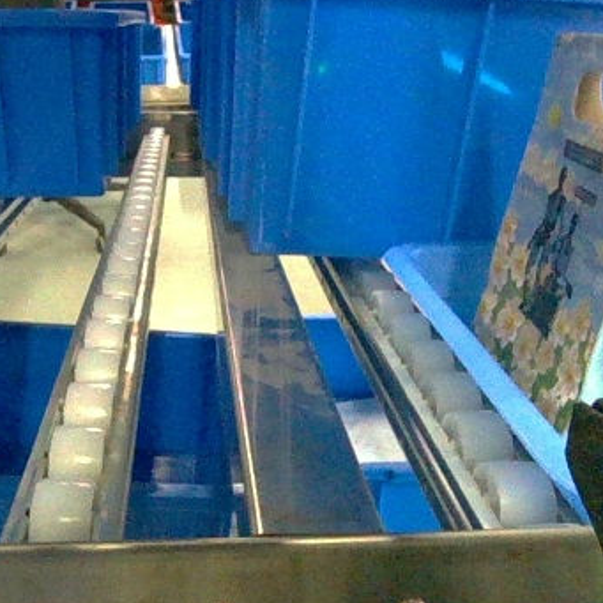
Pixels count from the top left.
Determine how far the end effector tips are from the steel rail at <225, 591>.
It measures 0.116 m.
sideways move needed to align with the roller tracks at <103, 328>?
Should be 0.075 m to the left.
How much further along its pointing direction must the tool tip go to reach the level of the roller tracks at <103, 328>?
0.257 m in the pointing direction.
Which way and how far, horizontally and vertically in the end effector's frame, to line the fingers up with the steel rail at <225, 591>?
It's 0.008 m to the left and 0.105 m down.
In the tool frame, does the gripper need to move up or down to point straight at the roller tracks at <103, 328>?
The gripper should go down.
